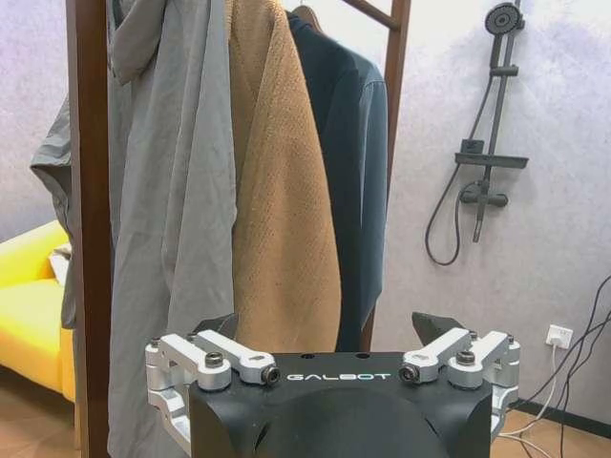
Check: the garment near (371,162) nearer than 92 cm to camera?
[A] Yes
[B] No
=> A
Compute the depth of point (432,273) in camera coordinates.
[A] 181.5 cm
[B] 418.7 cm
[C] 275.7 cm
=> A
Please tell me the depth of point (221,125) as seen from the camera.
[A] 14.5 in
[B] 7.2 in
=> A
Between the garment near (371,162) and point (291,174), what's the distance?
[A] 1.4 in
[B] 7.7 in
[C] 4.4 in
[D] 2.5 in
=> B
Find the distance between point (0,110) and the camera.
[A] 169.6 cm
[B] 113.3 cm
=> A
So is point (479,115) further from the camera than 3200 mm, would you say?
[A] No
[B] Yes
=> A
